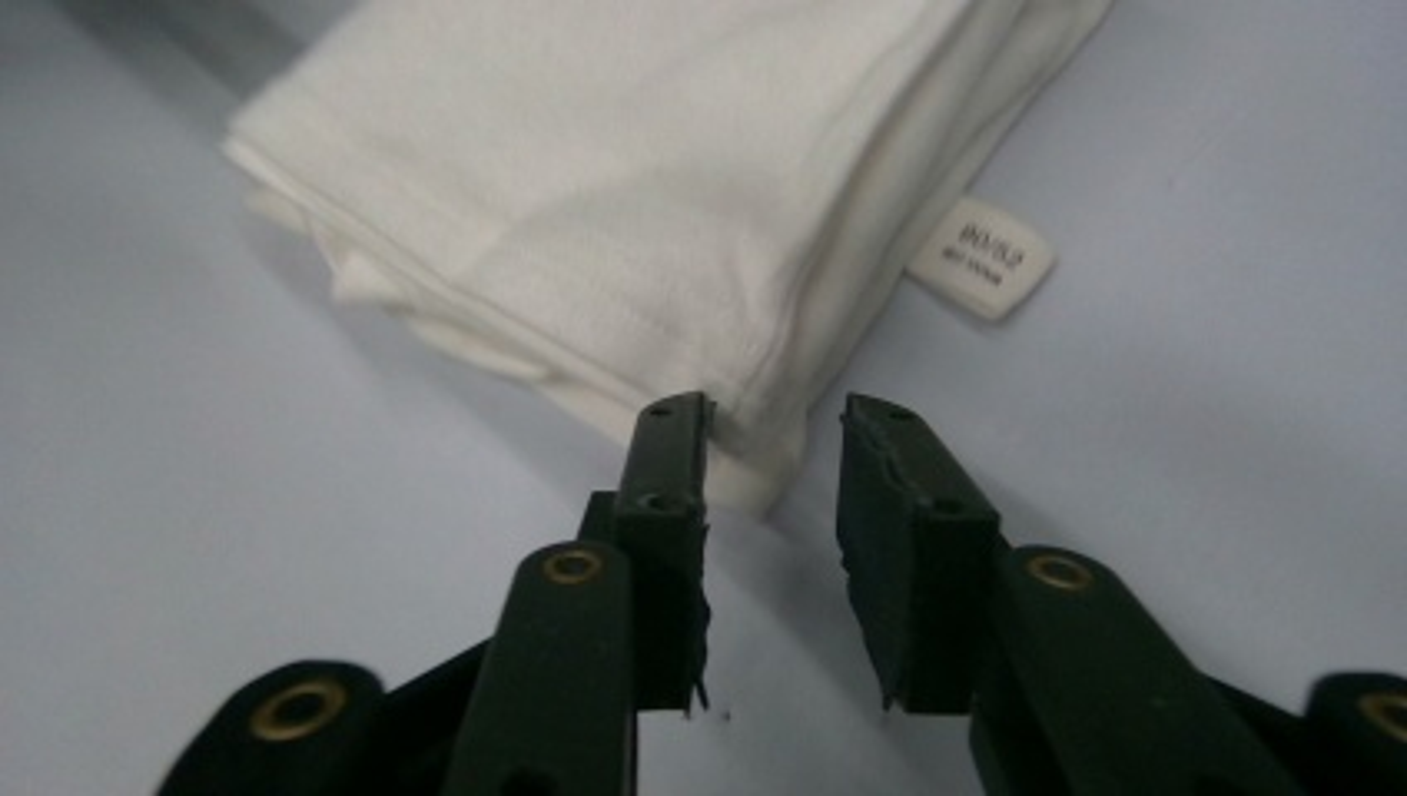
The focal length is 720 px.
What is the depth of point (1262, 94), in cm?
14.8
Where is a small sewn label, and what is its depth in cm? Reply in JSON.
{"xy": [983, 257], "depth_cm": 13.7}
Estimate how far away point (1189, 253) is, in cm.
13.5
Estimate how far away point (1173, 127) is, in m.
0.15
